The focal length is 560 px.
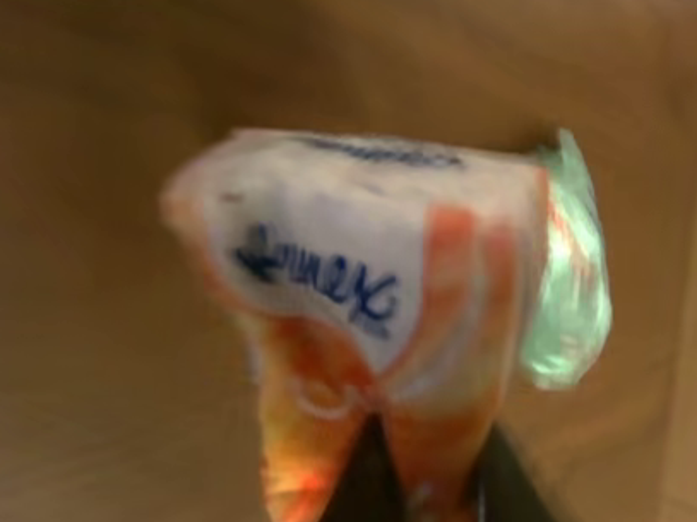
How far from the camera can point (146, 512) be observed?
187mm

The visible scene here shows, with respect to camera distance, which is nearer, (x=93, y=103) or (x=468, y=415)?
(x=468, y=415)

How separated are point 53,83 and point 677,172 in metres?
0.415

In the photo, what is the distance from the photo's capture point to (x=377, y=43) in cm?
21.8

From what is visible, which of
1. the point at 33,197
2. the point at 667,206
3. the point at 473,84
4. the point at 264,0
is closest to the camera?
the point at 33,197

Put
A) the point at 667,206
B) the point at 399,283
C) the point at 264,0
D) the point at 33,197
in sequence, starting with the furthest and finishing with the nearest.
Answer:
the point at 667,206, the point at 264,0, the point at 33,197, the point at 399,283

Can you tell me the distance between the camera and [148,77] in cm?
17.1

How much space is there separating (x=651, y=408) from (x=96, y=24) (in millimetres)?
447

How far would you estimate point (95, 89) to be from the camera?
16.4cm

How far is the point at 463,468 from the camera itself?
0.246 ft

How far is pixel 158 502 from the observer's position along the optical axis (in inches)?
7.43

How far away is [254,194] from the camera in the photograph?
0.084 metres

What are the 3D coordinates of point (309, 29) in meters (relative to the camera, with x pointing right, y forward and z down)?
(-0.014, 0.201, -0.083)

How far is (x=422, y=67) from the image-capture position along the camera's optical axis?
0.233 metres

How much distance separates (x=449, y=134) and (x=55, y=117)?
6.05 inches

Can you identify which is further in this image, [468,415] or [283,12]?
[283,12]

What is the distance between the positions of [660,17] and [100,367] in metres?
0.399

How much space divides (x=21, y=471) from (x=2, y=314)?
0.045 meters

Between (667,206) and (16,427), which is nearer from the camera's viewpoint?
(16,427)

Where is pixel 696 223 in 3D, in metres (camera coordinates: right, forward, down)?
(0.296, 0.438, -0.032)

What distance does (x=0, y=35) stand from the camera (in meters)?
0.150

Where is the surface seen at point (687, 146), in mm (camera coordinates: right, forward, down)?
(271, 411, -92)

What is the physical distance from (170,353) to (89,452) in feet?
0.116
